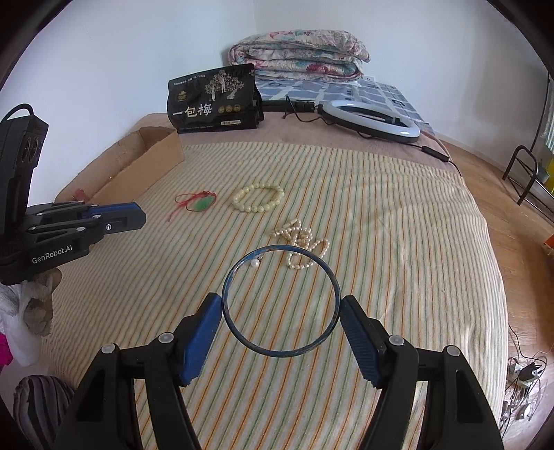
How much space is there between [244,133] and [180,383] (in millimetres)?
453

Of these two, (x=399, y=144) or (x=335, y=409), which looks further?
(x=399, y=144)

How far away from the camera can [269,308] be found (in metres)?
0.182

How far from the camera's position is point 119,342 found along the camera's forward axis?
0.156m

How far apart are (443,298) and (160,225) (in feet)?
1.141

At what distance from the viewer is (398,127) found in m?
0.351

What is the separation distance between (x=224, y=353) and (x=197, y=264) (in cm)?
9.6

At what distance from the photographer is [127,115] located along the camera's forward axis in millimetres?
523

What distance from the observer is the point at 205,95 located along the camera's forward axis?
390 millimetres

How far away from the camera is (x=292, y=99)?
0.631m

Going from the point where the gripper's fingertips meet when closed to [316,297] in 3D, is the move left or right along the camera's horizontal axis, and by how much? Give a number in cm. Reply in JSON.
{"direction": "right", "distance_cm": 3.4}

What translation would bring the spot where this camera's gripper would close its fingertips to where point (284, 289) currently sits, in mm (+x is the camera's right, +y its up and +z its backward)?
(5, -9, -63)

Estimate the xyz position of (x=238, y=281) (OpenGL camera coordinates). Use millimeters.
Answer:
(-39, -40, -199)

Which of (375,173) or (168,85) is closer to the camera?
(375,173)

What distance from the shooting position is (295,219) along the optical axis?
23.8 cm

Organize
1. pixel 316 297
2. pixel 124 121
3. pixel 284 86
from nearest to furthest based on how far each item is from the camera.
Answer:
1. pixel 316 297
2. pixel 124 121
3. pixel 284 86

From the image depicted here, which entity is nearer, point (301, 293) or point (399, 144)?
point (301, 293)

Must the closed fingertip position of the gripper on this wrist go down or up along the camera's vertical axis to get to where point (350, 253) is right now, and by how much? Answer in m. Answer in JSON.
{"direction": "up", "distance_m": 0.023}

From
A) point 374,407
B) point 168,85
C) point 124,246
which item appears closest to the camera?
point 374,407

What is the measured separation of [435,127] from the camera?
1.142 metres

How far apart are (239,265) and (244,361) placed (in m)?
0.084

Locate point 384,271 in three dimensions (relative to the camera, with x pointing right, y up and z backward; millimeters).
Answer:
(107, -31, -194)

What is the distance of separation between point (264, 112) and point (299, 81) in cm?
60.7

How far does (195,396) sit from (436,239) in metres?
0.305

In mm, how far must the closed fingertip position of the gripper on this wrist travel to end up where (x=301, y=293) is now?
64

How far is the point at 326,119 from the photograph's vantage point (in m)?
0.438

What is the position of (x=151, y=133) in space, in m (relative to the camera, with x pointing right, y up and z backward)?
(-0.269, 0.228, -0.353)
